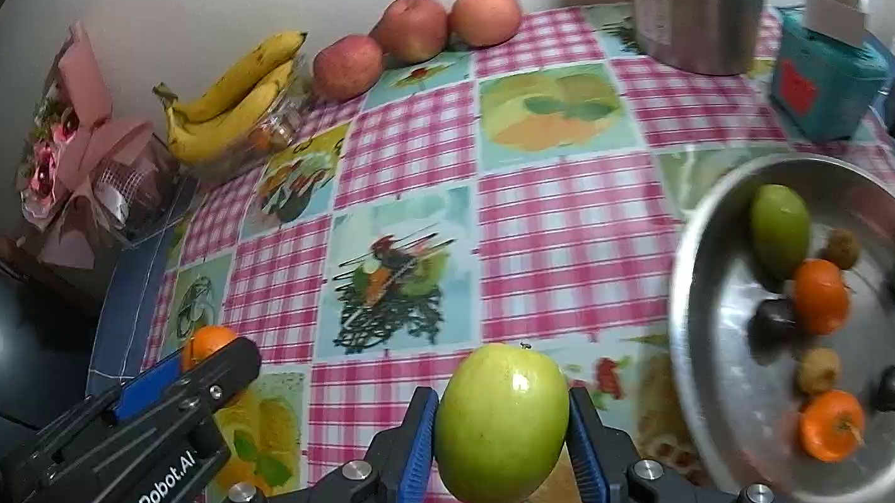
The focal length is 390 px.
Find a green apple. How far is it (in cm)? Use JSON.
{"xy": [503, 427], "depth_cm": 9.3}
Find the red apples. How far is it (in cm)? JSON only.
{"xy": [411, 33], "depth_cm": 31.7}
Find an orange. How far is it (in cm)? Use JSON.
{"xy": [206, 341], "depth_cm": 12.6}
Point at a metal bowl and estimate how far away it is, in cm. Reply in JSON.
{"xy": [707, 389], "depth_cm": 16.4}
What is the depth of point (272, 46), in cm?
29.8
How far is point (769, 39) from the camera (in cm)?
26.4
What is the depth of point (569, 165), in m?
0.251
